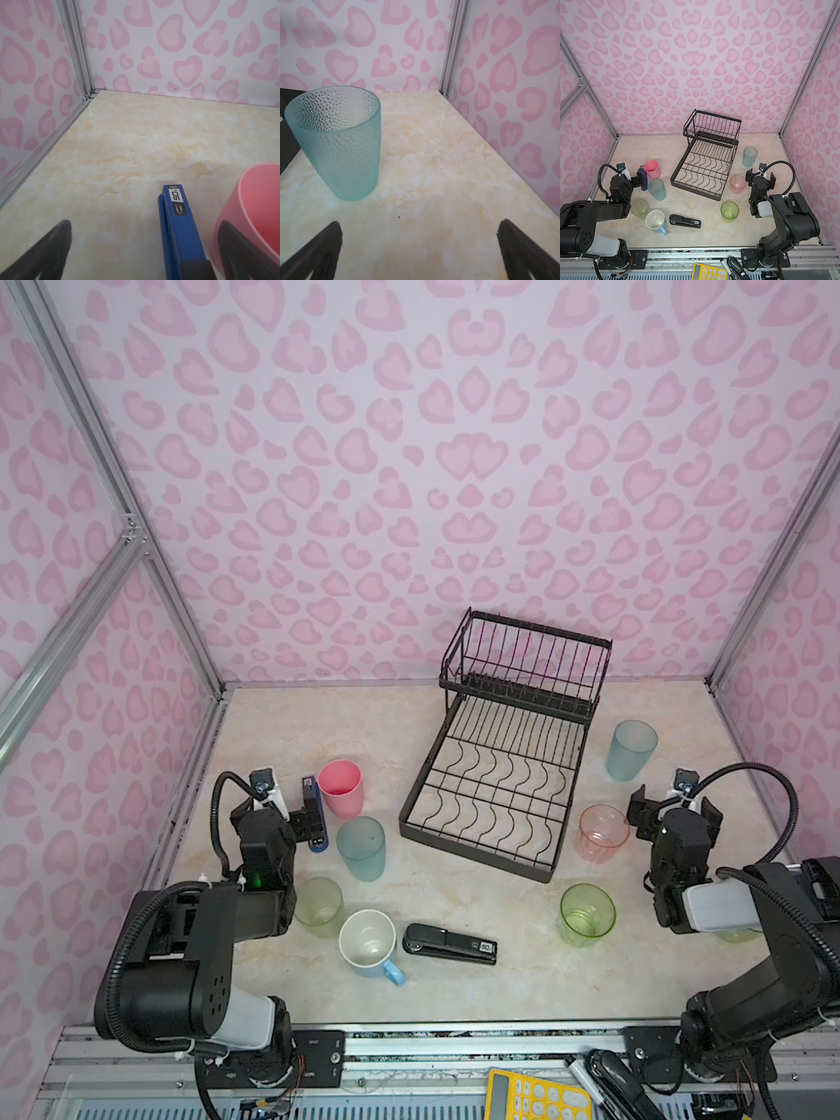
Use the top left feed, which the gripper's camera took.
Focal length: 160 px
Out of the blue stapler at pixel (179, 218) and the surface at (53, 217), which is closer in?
the blue stapler at pixel (179, 218)

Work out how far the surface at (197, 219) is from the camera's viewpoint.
19.6cm

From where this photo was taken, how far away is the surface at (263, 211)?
16.0cm

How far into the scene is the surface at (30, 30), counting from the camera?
30.6cm

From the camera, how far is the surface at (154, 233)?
18.5cm

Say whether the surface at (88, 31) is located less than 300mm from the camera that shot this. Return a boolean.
false

